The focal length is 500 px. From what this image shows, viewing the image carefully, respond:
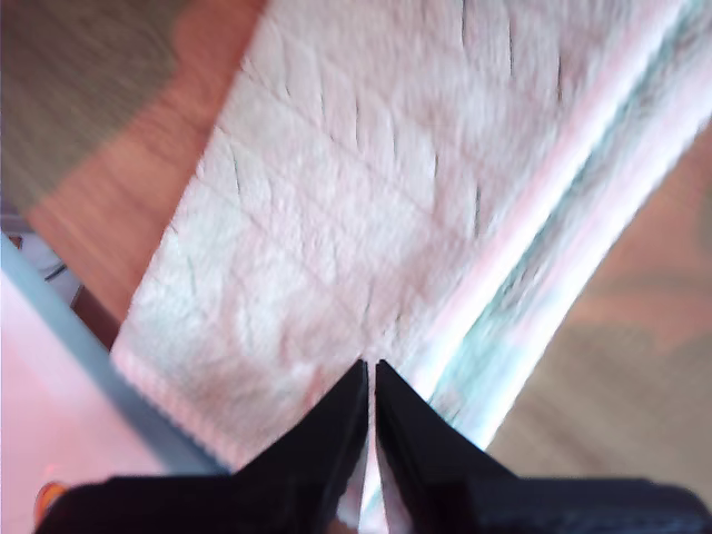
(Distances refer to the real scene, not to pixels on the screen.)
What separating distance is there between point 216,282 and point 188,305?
0.02m

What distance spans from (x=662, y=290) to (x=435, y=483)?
0.10 m

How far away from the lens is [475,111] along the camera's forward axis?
150 mm

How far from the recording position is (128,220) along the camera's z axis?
236mm

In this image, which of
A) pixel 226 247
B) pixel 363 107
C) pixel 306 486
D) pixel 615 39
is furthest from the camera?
pixel 226 247

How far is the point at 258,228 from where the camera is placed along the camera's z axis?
0.19 metres

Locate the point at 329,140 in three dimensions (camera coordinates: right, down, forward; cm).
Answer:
(-1.2, -4.4, 17.3)

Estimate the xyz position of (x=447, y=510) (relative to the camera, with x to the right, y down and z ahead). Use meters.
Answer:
(0.010, 0.029, 0.062)

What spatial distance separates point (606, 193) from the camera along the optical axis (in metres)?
0.14

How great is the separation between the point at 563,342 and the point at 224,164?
14.0cm

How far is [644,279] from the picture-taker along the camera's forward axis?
0.467 ft

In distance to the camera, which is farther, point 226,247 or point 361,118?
point 226,247

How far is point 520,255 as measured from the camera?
5.78 inches

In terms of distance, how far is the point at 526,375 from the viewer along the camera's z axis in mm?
156

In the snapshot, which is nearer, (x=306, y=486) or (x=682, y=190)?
(x=306, y=486)

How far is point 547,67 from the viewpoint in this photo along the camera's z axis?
0.462 feet

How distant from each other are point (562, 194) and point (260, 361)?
12.6 cm

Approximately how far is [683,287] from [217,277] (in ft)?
0.54

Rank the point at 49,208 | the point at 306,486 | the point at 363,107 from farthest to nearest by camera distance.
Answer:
the point at 49,208 → the point at 363,107 → the point at 306,486

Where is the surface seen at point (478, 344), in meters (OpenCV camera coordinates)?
(0.035, 0.022, 0.152)

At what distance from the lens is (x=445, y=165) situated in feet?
0.51

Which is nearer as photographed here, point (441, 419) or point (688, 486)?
point (441, 419)
